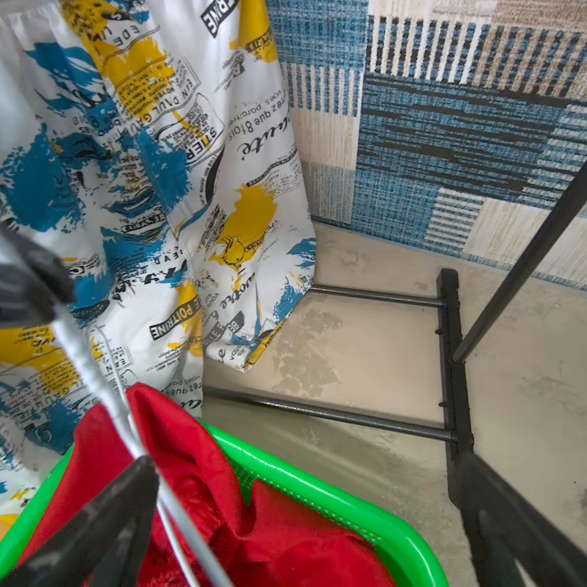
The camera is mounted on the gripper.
**Lining up with the green basket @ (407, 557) — what's the left/right and up/down move for the gripper in centimetres? Use signs: + is right and up.**
8.5, -22.6

**Forward gap along the tool axis between gripper tips and the green basket in centimetres?**
9.4

